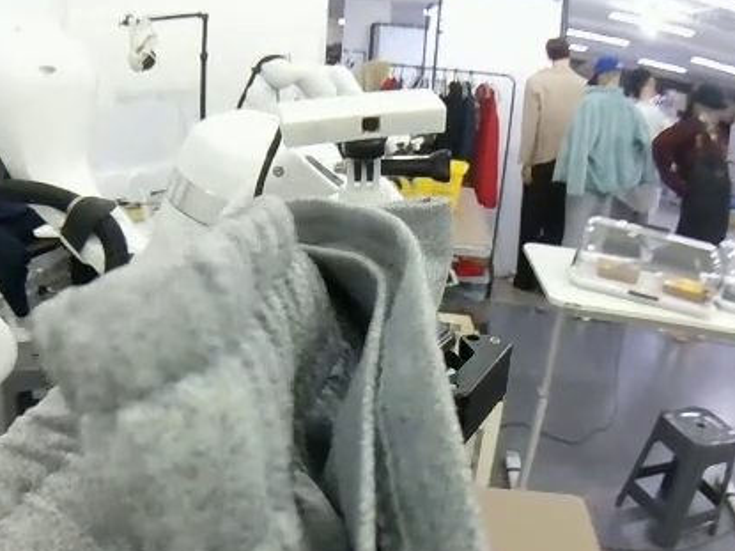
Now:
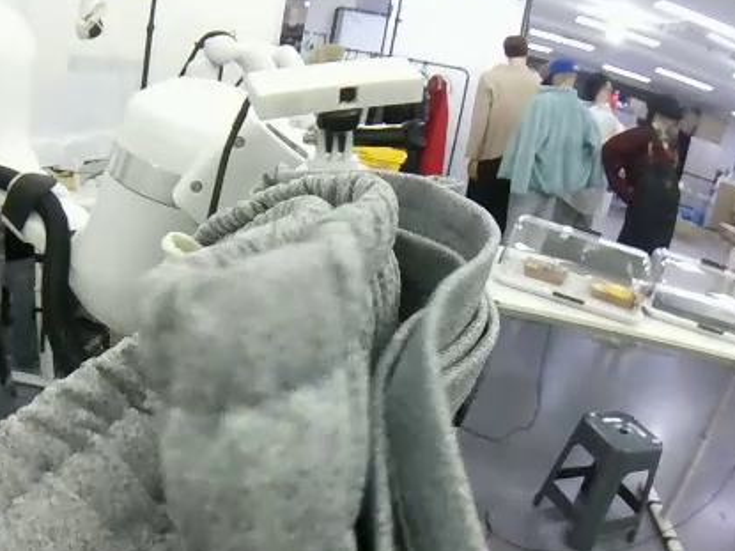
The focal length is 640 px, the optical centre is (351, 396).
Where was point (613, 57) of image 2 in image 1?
[649, 51]
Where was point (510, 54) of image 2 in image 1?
[554, 56]
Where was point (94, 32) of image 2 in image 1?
[148, 64]
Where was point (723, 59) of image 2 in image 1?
out of view
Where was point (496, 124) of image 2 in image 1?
[546, 128]
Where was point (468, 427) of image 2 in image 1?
[545, 432]
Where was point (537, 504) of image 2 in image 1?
[620, 503]
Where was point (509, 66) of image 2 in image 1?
[553, 69]
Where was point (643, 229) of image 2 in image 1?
[699, 222]
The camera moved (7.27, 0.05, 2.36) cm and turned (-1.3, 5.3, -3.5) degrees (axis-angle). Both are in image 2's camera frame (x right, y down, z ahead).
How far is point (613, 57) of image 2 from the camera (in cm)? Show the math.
Match in image 1: (649, 51)
Lens distortion: too large to triangulate
Depth: about 594.1 cm
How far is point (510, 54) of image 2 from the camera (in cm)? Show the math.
Match in image 1: (554, 56)
Lens distortion: too large to triangulate
Depth: about 373.6 cm
